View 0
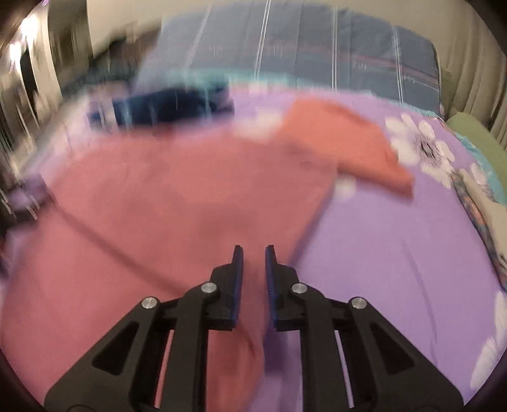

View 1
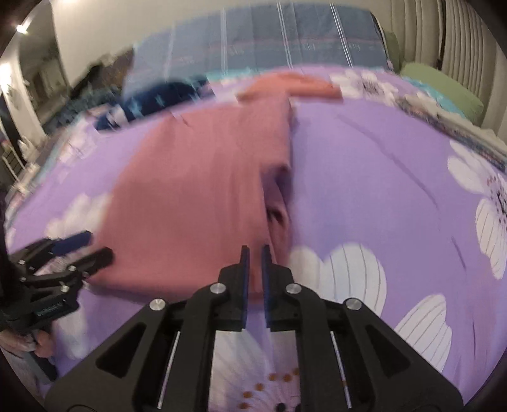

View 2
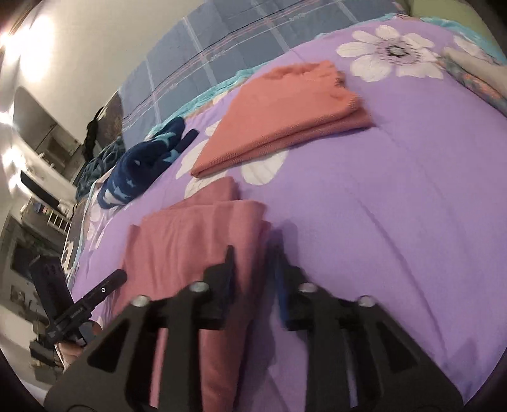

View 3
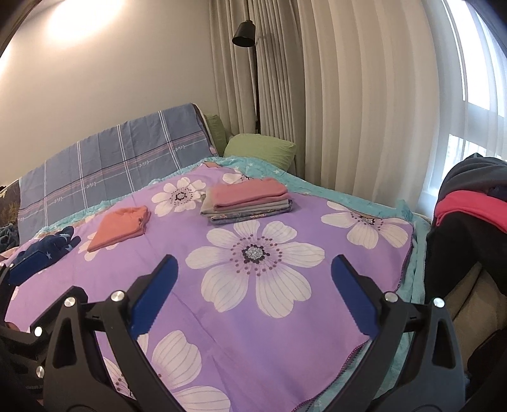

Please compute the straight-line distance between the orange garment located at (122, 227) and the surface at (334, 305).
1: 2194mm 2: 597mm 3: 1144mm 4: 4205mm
2
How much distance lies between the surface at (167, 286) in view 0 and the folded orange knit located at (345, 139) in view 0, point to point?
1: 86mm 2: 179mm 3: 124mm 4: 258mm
4
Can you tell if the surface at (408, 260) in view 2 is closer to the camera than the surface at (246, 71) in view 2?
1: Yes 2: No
1
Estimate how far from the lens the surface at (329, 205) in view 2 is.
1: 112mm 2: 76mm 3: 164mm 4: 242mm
1
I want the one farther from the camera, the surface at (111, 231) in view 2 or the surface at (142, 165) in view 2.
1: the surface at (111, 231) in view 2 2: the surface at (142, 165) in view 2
1
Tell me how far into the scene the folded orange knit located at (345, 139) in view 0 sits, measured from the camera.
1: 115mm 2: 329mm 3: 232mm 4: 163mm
3
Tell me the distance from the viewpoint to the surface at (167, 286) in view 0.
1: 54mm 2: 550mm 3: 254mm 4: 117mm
4
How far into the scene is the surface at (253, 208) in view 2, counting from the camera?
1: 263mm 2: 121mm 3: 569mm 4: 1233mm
2
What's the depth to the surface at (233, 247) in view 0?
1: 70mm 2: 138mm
2
